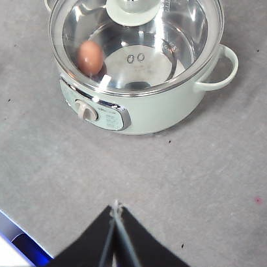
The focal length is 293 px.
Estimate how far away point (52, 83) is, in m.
0.542
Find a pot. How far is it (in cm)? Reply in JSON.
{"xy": [165, 107], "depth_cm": 40.3}
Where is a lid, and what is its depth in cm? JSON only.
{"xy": [178, 39], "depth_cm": 47.7}
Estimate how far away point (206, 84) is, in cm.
38.5
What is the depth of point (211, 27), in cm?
40.2
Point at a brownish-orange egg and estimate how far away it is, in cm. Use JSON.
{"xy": [90, 58], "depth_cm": 46.6}
